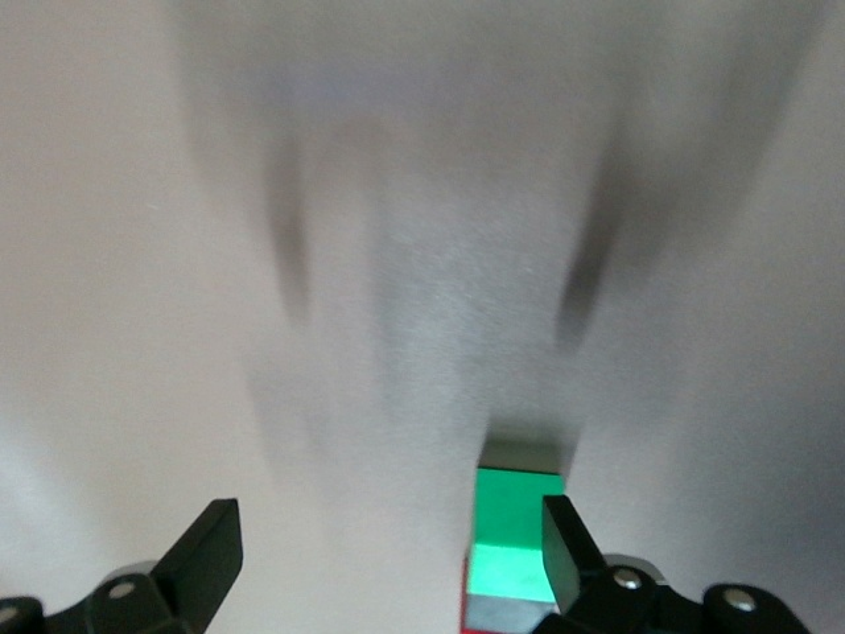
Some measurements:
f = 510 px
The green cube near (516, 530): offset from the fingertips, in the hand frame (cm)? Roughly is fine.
Right: 4 cm / down: 2 cm / forward: 2 cm
